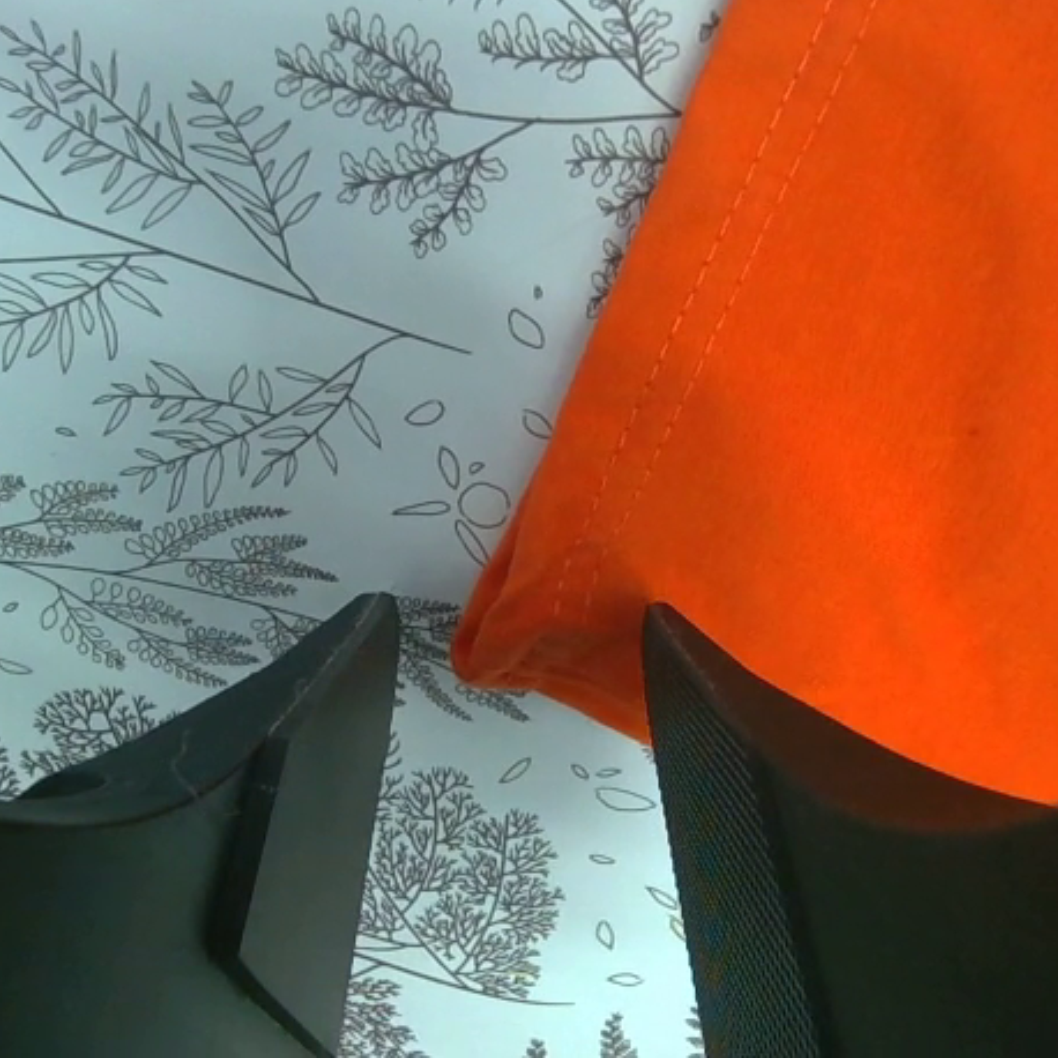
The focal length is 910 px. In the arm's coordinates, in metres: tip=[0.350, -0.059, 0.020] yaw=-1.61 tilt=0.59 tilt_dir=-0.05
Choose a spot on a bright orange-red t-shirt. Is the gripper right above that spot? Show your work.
Bright orange-red t-shirt: pixel (920, 410)
Where the gripper would land: (511, 621)
Gap right in the image ≈ 0.064 m
Gap up in the image ≈ 0.036 m
Image right, in the arm's axes = (cos(yaw), sin(yaw)) = (cos(-1.61), sin(-1.61)) = (-0.039, -0.999)
Image up, in the arm's axes = (-sin(yaw), cos(yaw)) = (0.999, -0.039)
Move = gap right · image right + gap up · image up = 0.064 · (-0.039, -0.999) + 0.036 · (0.999, -0.039) = (0.033, -0.065) m
New position = tip + move = (0.350, -0.059) + (0.033, -0.065) = (0.383, -0.124) m
Distance to move = √(0.033² + (-0.065)²) = 0.073 m
Lined up (within 0.02 m)? 0.073 ≥ 0.02, so no
